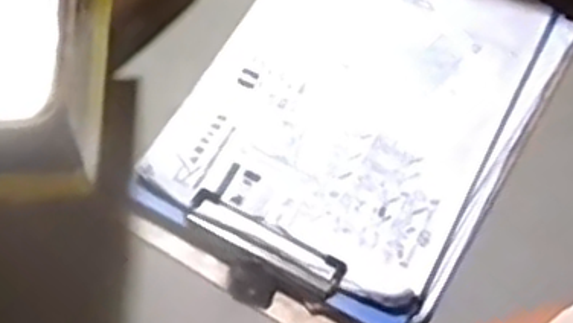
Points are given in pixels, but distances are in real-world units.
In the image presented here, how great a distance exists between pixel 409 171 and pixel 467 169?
0.042 metres

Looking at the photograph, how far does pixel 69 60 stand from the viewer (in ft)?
1.597

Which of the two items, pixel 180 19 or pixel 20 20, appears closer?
pixel 20 20

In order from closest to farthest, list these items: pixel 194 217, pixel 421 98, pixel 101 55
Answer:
pixel 101 55 → pixel 194 217 → pixel 421 98

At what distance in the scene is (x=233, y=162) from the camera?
2.185 ft

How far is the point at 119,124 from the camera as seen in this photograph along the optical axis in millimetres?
693

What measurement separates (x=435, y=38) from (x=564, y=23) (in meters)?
0.101

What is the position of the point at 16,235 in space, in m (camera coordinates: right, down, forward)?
(-0.182, 0.050, 0.627)

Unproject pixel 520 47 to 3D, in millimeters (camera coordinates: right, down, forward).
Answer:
(181, -88, 723)

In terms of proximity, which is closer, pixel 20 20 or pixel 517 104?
pixel 20 20

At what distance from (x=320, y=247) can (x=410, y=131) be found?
4.53 inches

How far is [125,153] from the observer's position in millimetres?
677

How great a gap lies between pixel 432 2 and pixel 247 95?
0.559ft

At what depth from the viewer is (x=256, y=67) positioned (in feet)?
2.328

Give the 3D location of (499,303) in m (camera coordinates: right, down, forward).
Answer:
(0.140, 0.094, 0.628)

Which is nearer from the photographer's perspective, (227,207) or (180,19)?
(227,207)

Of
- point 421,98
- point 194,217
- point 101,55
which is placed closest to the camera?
point 101,55

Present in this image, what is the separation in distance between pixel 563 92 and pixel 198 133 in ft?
0.906

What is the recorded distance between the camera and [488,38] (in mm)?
727

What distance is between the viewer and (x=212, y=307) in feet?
2.090

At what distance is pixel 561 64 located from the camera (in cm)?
72.1

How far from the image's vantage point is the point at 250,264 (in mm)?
638

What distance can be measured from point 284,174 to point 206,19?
0.157 m
